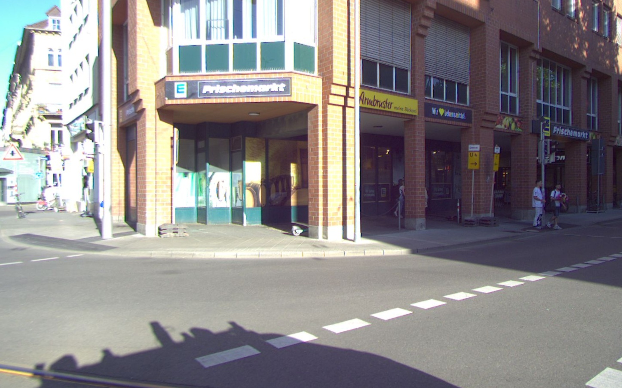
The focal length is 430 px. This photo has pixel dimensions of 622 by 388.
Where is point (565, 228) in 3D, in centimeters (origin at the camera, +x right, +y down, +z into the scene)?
(939, 122, 1561)

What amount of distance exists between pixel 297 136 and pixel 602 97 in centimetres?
1943

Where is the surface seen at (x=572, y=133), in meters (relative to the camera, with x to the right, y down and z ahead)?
(12.79, -2.84, 20.59)

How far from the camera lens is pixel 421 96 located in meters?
14.4

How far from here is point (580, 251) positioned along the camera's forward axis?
1000 centimetres

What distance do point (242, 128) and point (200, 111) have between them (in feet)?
6.27

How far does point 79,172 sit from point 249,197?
13.7 m

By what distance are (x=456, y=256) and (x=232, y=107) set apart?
285 inches

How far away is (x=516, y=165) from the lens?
18.9 meters

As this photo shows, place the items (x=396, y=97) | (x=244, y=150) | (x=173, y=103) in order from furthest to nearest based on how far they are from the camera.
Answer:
(x=244, y=150) → (x=396, y=97) → (x=173, y=103)

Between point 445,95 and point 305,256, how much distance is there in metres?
9.16

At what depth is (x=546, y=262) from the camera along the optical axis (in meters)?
8.53

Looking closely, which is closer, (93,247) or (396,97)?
(93,247)

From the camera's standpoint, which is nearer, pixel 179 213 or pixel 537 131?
pixel 179 213

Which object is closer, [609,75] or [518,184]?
[518,184]

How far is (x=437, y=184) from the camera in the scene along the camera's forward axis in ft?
69.8

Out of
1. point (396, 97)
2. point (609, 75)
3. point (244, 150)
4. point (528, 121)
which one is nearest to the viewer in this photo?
point (396, 97)

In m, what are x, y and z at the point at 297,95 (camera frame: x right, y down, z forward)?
(-0.35, -2.51, 11.29)

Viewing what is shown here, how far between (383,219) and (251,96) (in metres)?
7.91

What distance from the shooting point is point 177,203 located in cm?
1529

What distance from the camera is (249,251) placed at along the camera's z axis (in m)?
9.74

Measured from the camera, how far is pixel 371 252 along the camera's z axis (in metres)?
10.2

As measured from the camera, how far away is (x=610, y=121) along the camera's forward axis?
78.6ft
